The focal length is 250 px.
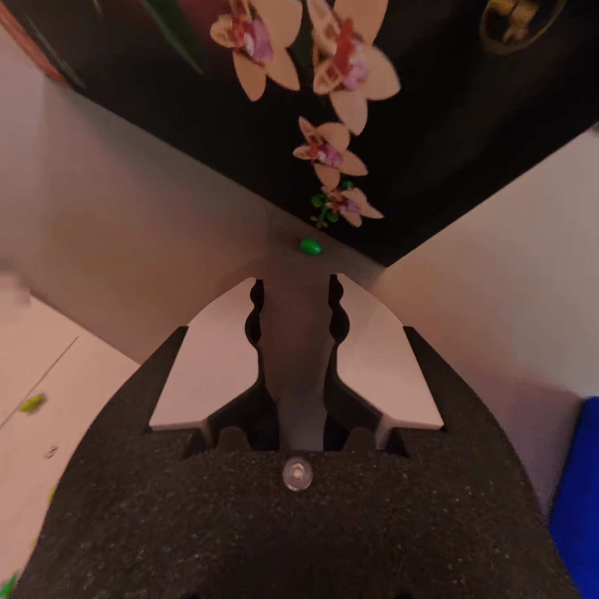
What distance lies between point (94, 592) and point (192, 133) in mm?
171

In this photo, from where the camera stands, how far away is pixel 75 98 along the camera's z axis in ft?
0.539

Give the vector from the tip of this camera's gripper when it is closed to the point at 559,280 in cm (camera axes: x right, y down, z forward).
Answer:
(18.0, -0.2, 2.9)

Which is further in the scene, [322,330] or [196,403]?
[322,330]

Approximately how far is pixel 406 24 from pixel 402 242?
0.278ft

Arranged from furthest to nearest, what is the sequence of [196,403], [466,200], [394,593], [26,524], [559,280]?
[559,280], [26,524], [466,200], [196,403], [394,593]

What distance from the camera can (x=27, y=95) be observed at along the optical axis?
16.2 cm

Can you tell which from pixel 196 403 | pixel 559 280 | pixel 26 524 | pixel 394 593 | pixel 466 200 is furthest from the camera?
pixel 559 280

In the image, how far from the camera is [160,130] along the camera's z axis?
154 mm

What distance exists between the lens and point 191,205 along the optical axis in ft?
0.519

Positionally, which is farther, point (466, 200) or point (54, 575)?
point (466, 200)

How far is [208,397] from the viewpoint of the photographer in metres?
0.068

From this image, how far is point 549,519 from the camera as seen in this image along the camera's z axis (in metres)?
0.142

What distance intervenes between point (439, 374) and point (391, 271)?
3.89 inches

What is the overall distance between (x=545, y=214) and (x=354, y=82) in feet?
0.643

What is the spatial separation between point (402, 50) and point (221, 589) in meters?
0.111

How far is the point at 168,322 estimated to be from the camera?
14.4cm

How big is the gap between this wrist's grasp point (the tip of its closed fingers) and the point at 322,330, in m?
0.034

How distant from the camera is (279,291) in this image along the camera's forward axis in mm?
154

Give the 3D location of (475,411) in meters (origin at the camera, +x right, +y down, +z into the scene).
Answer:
(0.045, 0.029, 0.065)

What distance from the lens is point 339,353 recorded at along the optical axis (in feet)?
0.264

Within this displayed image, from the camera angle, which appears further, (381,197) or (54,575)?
(381,197)

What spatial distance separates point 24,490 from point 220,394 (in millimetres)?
140

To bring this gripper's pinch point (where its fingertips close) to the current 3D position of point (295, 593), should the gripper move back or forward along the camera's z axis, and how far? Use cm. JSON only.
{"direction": "back", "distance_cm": 10.7}

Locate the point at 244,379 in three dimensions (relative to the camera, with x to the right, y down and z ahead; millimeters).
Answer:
(-16, 23, 72)

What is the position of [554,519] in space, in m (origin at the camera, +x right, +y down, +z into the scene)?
(0.142, 0.122, 0.140)

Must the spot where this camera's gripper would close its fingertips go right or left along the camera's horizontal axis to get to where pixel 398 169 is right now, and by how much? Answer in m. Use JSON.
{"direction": "right", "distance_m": 0.037}
